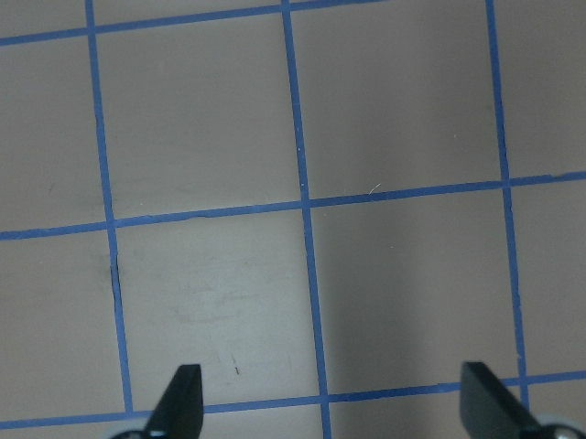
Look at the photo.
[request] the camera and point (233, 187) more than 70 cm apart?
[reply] No
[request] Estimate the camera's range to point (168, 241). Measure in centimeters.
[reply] Close to 51.9 cm.
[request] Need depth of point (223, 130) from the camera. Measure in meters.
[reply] About 0.515 m.
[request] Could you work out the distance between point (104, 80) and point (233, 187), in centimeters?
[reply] It comes to 20.6 cm.
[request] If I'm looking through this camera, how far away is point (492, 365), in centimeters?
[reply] Somewhere near 50.9 cm.
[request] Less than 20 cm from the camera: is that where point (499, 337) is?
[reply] No
